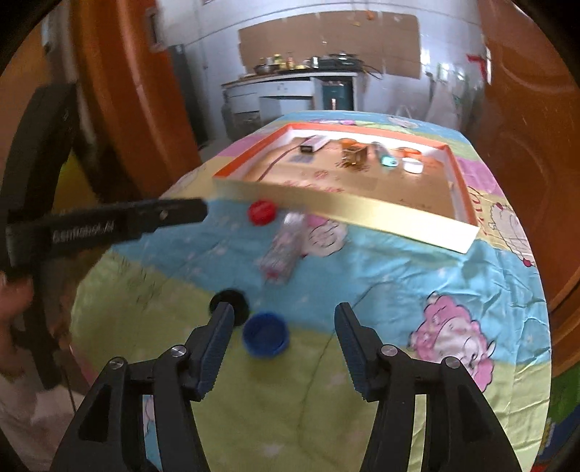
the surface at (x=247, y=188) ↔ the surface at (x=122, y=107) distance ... 24.5cm
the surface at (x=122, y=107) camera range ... 21.4cm
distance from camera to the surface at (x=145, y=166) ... 29.0cm
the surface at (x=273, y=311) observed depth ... 16.0cm
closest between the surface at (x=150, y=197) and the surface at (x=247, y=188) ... the surface at (x=247, y=188)
